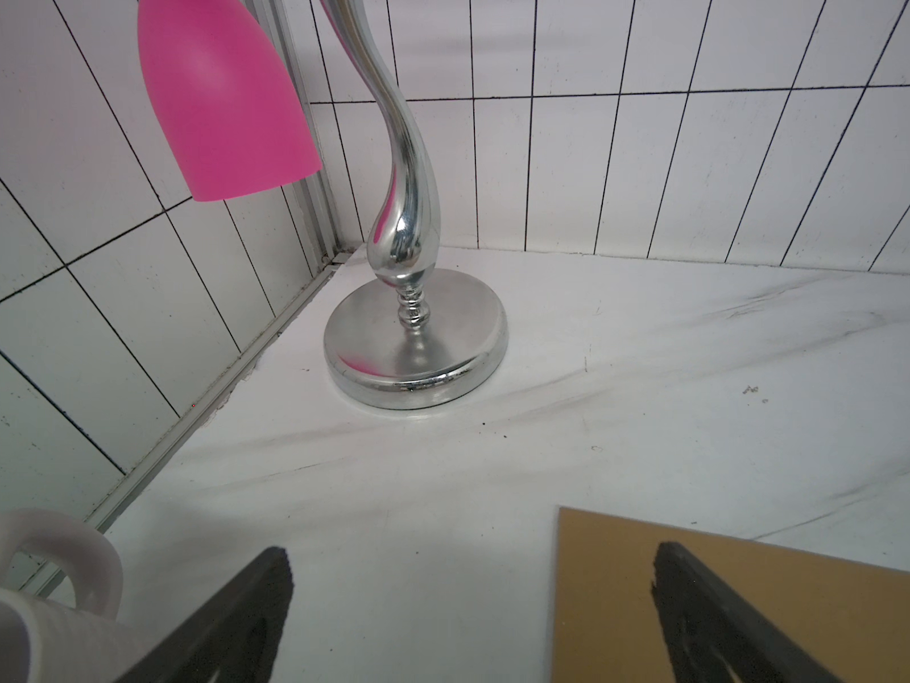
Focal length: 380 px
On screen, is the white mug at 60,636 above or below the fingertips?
below
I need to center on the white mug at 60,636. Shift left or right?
left
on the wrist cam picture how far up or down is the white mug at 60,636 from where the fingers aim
down 3.7cm
